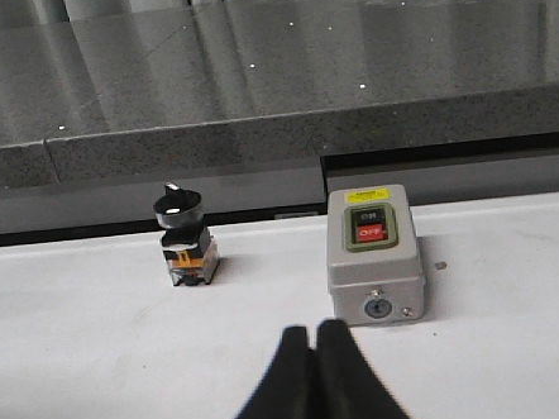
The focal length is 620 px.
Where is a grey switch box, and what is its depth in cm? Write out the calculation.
Position in the image: (377, 279)
Opposite edges: (328, 260), (418, 251)
Apparent size = √((418 - 328)² + (260 - 251)²) = 90 px
Real size ≈ 5.4 cm
Depth = focal length × real size / apparent size = 620 × 5.4 / 90 = 37.2 cm
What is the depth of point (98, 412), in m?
0.363
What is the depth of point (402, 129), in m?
0.486
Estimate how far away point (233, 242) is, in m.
0.516
